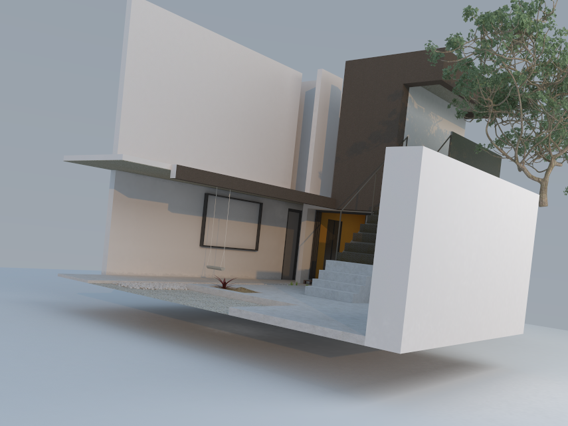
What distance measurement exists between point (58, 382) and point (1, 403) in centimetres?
92

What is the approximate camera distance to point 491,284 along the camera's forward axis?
8433 millimetres

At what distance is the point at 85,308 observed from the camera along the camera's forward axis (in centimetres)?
1190

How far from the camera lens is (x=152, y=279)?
40.4ft

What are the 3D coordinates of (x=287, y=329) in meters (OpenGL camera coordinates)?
(0.08, -2.36, -11.72)

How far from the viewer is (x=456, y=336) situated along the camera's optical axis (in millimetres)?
7634

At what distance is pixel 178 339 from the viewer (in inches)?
375

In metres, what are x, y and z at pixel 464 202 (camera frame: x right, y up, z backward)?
(2.32, 0.14, -7.54)

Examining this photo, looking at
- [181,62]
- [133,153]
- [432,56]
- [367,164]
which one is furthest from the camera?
[367,164]

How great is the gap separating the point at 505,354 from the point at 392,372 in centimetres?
396

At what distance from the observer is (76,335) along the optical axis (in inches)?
356

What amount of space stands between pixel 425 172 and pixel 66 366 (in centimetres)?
483

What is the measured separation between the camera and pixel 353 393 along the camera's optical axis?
23.1ft

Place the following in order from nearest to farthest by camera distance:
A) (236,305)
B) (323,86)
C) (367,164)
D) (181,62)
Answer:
(236,305), (181,62), (367,164), (323,86)

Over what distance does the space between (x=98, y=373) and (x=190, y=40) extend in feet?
29.6

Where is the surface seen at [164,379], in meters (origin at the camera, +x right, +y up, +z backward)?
(-1.41, -1.97, -6.84)

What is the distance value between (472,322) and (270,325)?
5.04 metres

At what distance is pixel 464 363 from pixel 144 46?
9088 millimetres

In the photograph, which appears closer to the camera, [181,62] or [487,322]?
[487,322]

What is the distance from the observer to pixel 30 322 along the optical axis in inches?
383

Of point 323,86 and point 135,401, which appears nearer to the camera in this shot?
point 135,401

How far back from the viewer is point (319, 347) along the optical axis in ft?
32.8
